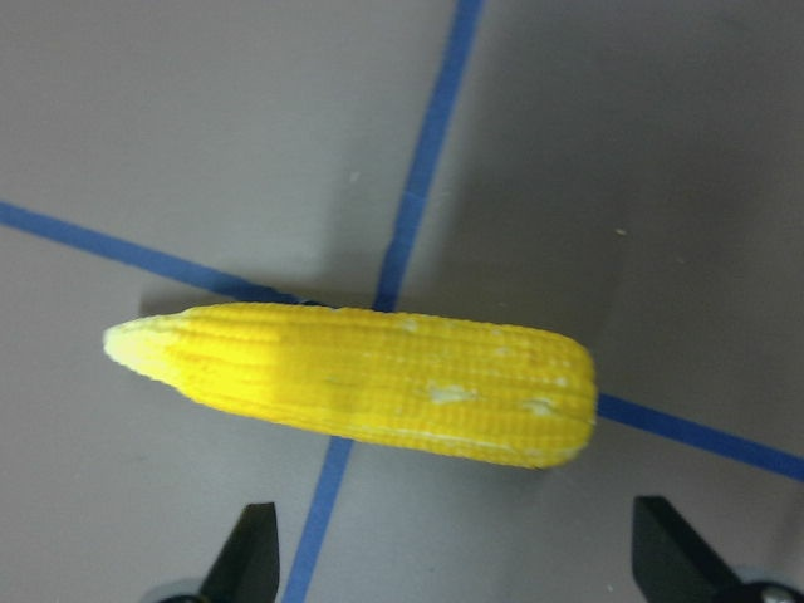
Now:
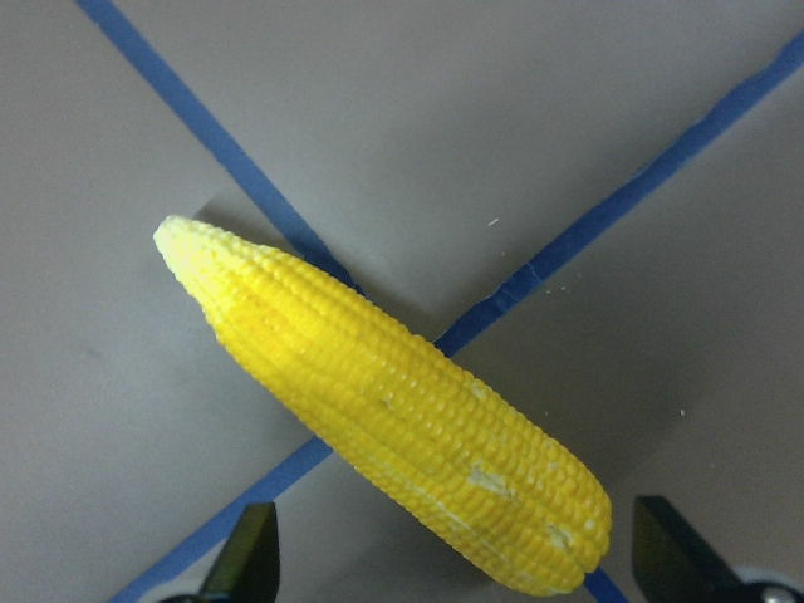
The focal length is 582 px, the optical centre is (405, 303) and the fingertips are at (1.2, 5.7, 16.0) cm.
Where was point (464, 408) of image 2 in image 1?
[398, 347]
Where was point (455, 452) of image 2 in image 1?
[408, 386]
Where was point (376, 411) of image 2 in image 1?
[326, 389]
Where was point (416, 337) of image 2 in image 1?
[338, 310]
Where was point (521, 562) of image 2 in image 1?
[522, 442]
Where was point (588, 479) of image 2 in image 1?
[546, 342]
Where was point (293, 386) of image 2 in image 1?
[259, 405]
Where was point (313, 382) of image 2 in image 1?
[269, 394]
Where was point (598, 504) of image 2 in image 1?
[566, 358]
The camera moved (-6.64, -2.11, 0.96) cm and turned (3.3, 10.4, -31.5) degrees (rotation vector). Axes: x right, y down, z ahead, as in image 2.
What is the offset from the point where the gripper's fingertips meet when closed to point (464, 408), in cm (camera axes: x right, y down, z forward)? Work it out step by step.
Match in image 1: (398, 347)
Lens distortion: small
Without the rotation = (398, 347) rotated by (-3.3, -10.4, 31.5) degrees = (264, 341)
Disparity in x = 264 - 464 = -200 px
Pixels from centre = 264 - 405 = -141 px
Depth = (focal length * move right - pixels from centre * move ahead) / disparity = (582 * (-6.64) - (-141) * 0.96) / (-200) = (-3864.48 - (-135.36)) / (-200) = -3729.12 / (-200) = 18.6 cm
Right of the camera = (x - centre x) * depth / focal length = (464 - 405) * 18.6 / 582 = 1.9 cm
Down from the camera = (y - centre y) * depth / focal length = (408 - 303) * 18.6 / 582 = 3.4 cm
Offset = (right, down, depth) - fingertips = (1.9, 3.4, 18.6) - (1.2, 5.7, 16.0) = (0.7, -2.3, 2.6) cm
Between the fingers? no
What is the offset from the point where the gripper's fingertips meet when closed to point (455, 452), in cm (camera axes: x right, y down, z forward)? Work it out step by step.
Match in image 1: (408, 386)
Lens distortion: small
Without the rotation = (408, 386) rotated by (-3.3, -10.4, 31.5) degrees = (251, 381)
Disparity in x = 251 - 455 = -204 px
Pixels from centre = 251 - 405 = -154 px
Depth = (focal length * move right - pixels from centre * move ahead) / disparity = (582 * (-6.64) - (-154) * 0.96) / (-204) = (-3864.48 - (-147.84)) / (-204) = -3716.64 / (-204) = 18.2 cm
Right of the camera = (x - centre x) * depth / focal length = (455 - 405) * 18.2 / 582 = 1.6 cm
Down from the camera = (y - centre y) * depth / focal length = (452 - 303) * 18.2 / 582 = 4.7 cm
Offset = (right, down, depth) - fingertips = (1.6, 4.7, 18.2) - (1.2, 5.7, 16.0) = (0.4, -1.0, 2.2) cm
Between the fingers? no
